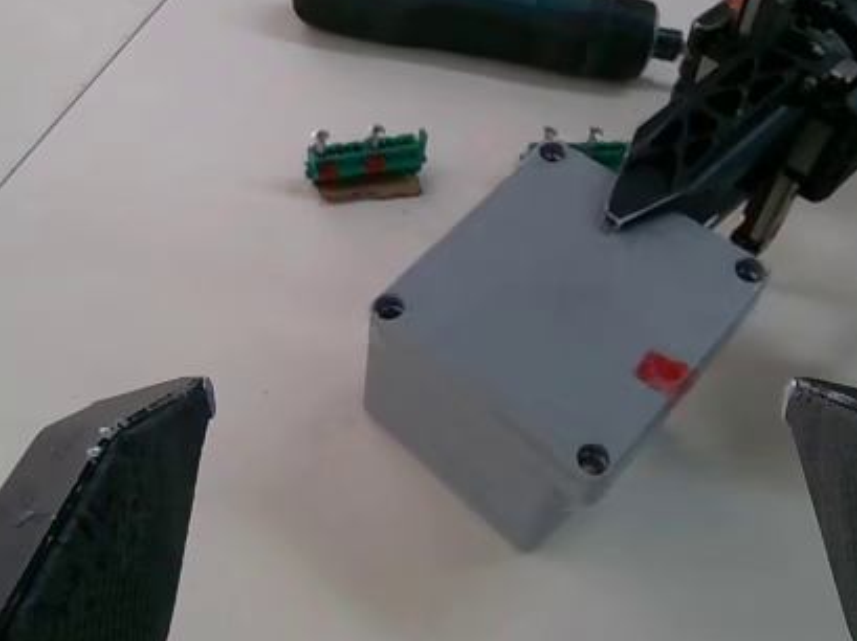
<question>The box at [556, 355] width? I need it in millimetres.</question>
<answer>~71 millimetres</answer>
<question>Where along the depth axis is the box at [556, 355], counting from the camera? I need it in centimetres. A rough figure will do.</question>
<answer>~20 centimetres</answer>
